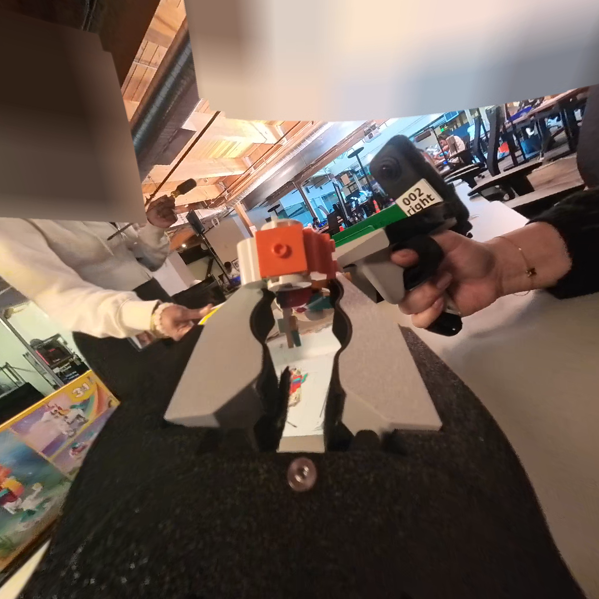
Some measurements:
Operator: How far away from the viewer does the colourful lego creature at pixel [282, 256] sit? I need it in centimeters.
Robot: 8.4 centimeters
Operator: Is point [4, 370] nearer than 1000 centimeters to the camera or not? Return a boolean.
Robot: true
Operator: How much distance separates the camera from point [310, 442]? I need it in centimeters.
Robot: 22.5 centimeters
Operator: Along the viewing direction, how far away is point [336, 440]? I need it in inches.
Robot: 8.3 inches
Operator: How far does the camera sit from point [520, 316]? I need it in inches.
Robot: 9.1 inches
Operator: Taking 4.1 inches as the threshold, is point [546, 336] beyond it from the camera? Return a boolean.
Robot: true
